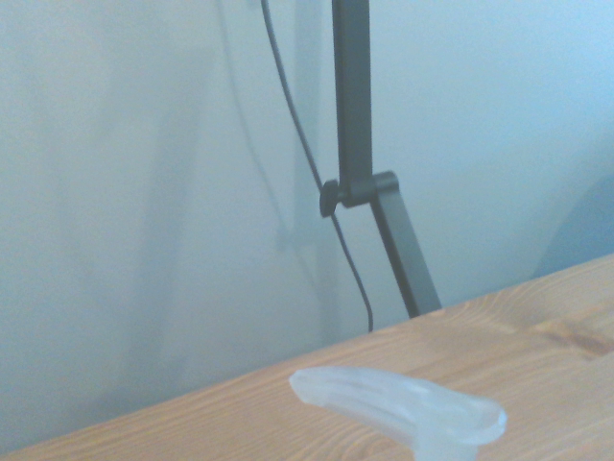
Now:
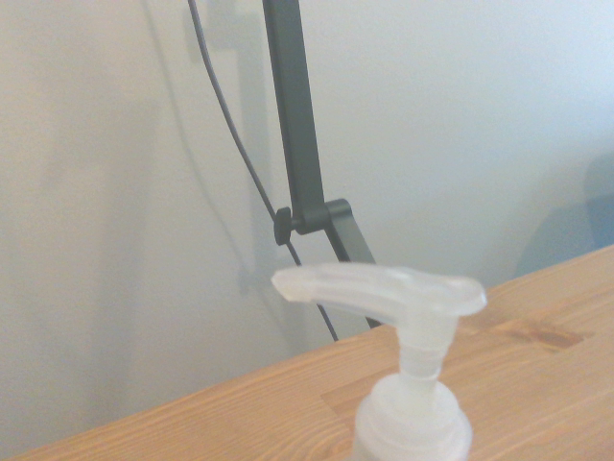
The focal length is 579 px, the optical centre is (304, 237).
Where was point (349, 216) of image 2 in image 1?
[396, 191]
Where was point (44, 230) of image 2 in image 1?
[92, 182]
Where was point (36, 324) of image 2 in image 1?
[83, 269]
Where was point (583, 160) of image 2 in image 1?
out of view
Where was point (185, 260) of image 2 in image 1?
[226, 215]
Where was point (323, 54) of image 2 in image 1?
[382, 9]
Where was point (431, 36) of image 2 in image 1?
out of view
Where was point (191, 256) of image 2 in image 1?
[232, 212]
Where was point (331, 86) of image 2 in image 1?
[386, 44]
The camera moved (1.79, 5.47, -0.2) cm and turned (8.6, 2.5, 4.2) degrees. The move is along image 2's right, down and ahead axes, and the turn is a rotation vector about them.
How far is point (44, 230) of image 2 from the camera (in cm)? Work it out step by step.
In image 1: (92, 182)
Lens distortion: small
With the camera's turn undone = (92, 182) rotated by (-8.6, -2.5, -4.2) degrees = (63, 286)
Parallax in y = 286 - 230 = 56 px
Pixels from centre = 286 - 237 = 49 px
Depth = (focal length * move down - pixels from centre * move ahead) / parallax = (579 * 5.47 - 49 * (-0.2)) / 56 = (3167.13 - (-9.8)) / 56 = 3176.93 / 56 = 56.7 cm
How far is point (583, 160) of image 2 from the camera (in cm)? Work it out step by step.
In image 1: out of view, so can't triangulate
Depth by eye ~ 96.3 cm
